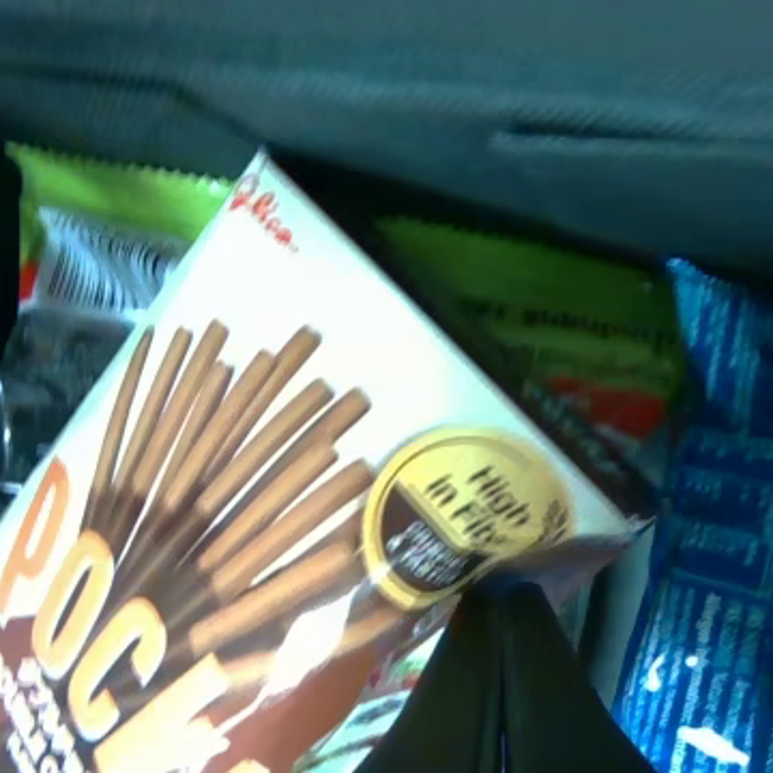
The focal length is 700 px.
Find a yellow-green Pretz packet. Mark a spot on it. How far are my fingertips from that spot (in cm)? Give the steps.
Where the fingertips would meet: at (490, 638), depth ≈ 9.5 cm
Yellow-green Pretz packet: at (576, 310), depth ≈ 12.1 cm
Ahead = object depth - fingertip depth = 12.1 - 9.5 = 2.6 cm
Right of the fingertips ≈ 1.5 cm
Down from the fingertips ≈ -4.7 cm
Total distance = sqrt(ahead^2 + right^2 + down^2) = sqrt(2.6^2 + 1.5^2 + (-4.7)^2) = 5.6 cm
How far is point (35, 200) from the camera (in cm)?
13.1
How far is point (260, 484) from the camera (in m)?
0.093
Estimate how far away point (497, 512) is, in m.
0.086
